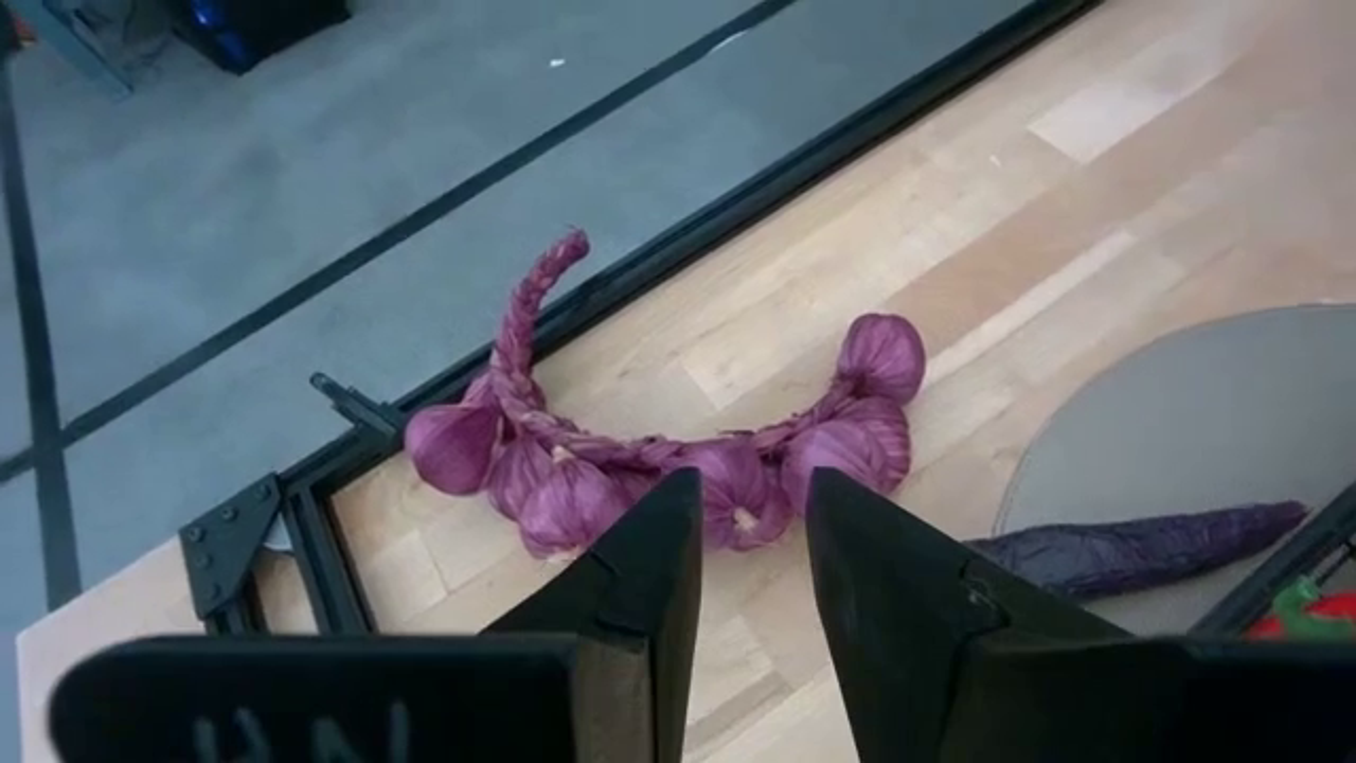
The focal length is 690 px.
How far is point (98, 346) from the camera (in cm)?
192.4
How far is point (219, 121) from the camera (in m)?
2.357
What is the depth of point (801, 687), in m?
0.322
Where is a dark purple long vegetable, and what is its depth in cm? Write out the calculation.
Pixel: (1085, 560)
Edges: (1136, 521), (1142, 588)
Size in the image = sqrt((1142 - 1136)**2 + (588 - 521)**2) = 67 px
True size ~ 3.1 cm
Depth = focal length * true size / size in the image = 690 * 3.1 / 67 = 31.9 cm
